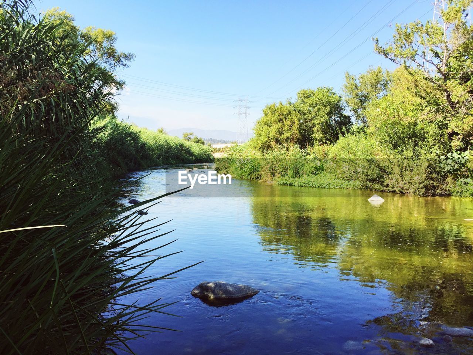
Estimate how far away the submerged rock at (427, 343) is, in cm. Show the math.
Endpoints: (418, 341), (434, 344)
Real span ≈ 15.8 cm
Apparent span = √((434 - 418)² + (344 - 341)²) = 16 px
Focal length ≈ 390 px
Distance from the camera = focal length · real span / apparent span = 390 · 15.8 / 16 = 385.1 cm
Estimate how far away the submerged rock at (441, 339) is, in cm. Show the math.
Endpoints: (432, 339), (453, 339)
Real span ≈ 20.7 cm
Apparent span = 453 - 432 = 21 px
Distance from the camera = focal length · real span / apparent span = 390 · 20.7 / 21 = 384.4 cm
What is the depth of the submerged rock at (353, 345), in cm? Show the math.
Endpoints: (342, 347), (364, 347)
Real span ≈ 20.9 cm
Apparent span = 364 - 342 = 22 px
Distance from the camera = focal length · real span / apparent span = 390 · 20.9 / 22 = 370.5 cm
